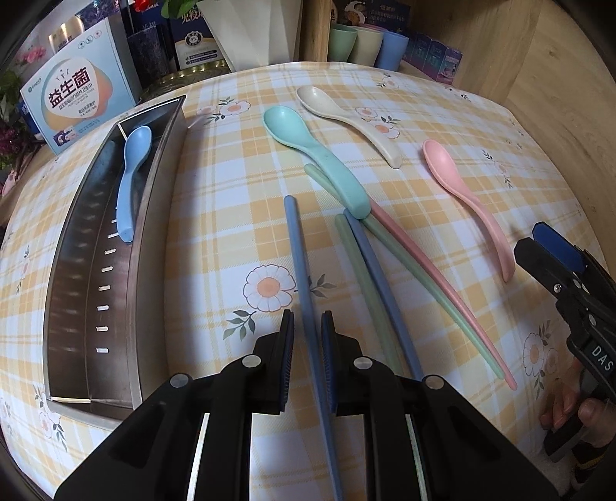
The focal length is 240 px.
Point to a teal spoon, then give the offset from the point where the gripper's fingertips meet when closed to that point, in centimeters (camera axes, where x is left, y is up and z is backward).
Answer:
(312, 154), offset (-0.5, 11.2, -3.8)

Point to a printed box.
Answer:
(77, 100)

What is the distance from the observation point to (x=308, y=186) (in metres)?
0.179

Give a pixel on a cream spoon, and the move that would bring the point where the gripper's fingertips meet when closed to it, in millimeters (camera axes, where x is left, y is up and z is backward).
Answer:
(347, 120), offset (-40, 168, -72)

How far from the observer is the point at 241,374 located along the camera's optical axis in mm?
68

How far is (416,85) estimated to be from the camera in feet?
1.047

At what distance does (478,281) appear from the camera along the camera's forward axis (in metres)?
0.148

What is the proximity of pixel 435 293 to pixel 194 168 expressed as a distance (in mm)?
220

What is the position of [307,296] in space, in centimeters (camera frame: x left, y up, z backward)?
(-0.1, -2.4, -13.9)

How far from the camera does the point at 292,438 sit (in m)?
0.101

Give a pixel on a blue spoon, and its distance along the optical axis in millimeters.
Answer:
(128, 180), 156 millimeters

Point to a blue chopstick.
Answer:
[298,247]

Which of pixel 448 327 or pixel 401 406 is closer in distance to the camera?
pixel 401 406

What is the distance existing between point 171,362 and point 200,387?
0.073m

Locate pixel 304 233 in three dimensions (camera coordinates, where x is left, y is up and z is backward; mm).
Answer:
(1, 15, -159)

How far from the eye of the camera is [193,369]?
0.379 ft

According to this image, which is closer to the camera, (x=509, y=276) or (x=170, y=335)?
(x=170, y=335)

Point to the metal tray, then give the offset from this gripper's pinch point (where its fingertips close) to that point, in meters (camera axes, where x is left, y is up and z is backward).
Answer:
(135, 270), offset (0.087, 0.027, 0.032)

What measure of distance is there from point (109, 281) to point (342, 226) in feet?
0.596

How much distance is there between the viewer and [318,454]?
97 mm

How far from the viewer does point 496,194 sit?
0.641ft

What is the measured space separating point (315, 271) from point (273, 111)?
0.165 metres

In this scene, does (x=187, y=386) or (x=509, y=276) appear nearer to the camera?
(x=187, y=386)
